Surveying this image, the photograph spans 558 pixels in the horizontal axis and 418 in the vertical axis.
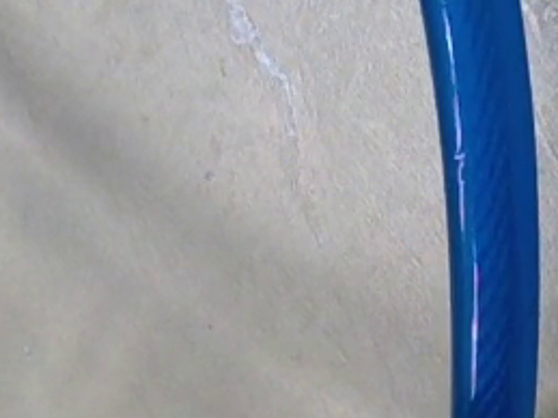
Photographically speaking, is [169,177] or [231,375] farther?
[231,375]

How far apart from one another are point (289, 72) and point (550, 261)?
0.057m

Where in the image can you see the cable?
[479,173]

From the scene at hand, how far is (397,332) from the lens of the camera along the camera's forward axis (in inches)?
7.25

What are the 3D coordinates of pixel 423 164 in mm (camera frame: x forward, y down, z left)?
(161, -8, -25)

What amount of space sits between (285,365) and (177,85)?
6.5 cm

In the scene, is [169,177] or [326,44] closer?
[326,44]

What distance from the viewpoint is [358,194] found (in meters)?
0.174

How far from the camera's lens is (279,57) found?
171 mm

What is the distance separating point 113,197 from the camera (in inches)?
8.79

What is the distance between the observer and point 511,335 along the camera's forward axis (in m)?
0.118

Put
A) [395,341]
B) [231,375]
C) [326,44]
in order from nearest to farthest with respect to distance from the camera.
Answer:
[326,44], [395,341], [231,375]

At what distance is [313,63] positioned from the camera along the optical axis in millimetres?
167

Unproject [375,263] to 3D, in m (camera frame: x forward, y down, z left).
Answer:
(0.179, 0.010, -0.019)

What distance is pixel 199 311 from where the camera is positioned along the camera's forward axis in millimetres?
224

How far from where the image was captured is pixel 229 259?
0.680 ft

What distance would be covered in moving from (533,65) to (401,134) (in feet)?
0.098

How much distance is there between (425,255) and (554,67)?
4.7 centimetres
